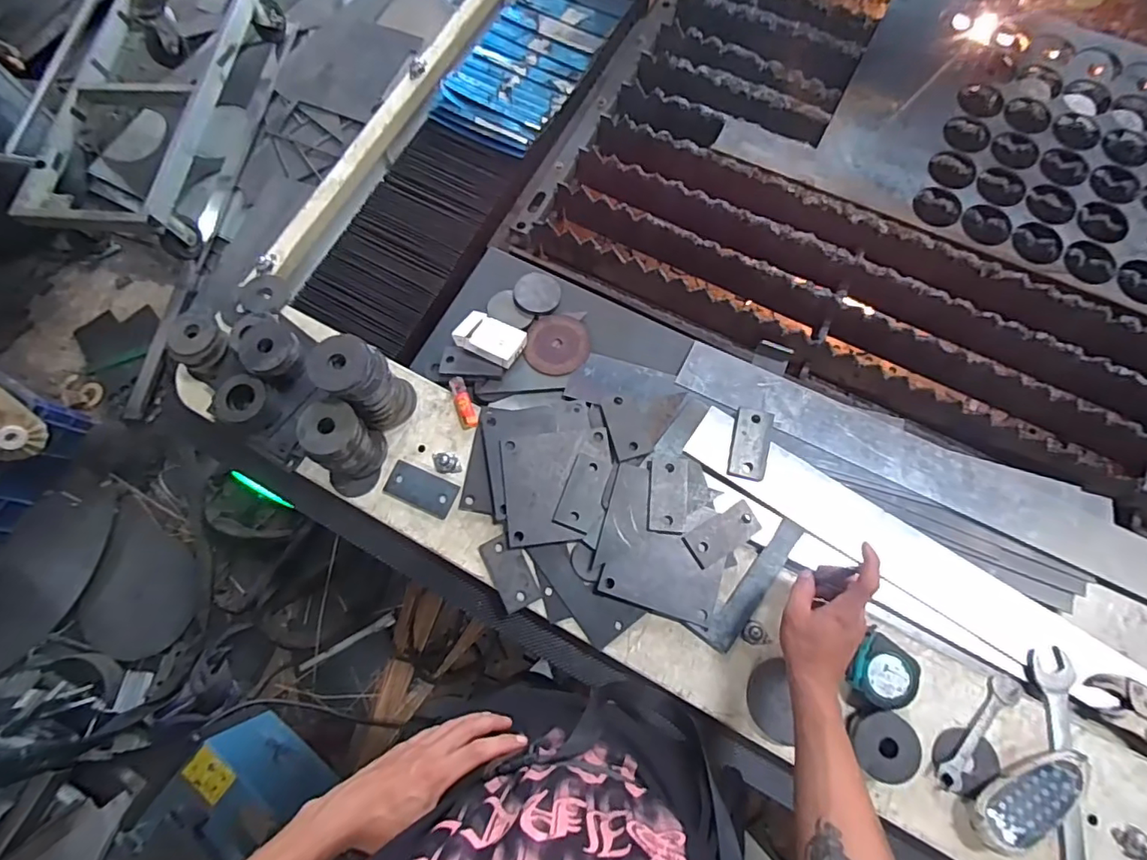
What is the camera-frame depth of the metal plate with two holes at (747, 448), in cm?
75.8
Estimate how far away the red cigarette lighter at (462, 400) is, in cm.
79.6
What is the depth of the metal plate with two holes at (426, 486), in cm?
76.4
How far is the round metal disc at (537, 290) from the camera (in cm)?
85.6
